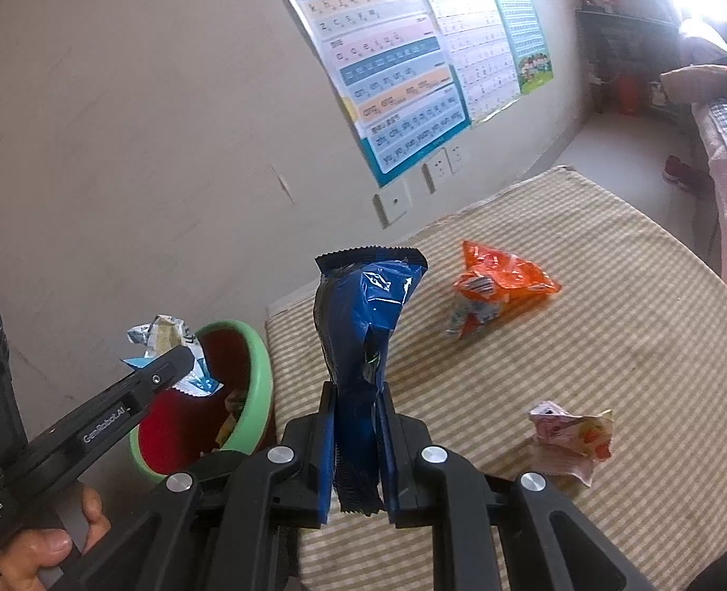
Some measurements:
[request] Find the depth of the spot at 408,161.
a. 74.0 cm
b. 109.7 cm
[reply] a
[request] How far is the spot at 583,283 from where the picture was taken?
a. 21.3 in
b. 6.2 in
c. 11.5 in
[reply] c
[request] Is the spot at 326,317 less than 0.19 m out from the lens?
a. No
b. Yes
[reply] b
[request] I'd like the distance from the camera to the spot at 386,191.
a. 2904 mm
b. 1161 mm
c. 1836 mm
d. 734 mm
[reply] d
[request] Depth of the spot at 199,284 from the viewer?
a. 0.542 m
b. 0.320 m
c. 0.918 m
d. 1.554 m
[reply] a
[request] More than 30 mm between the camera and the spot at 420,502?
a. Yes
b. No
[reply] a
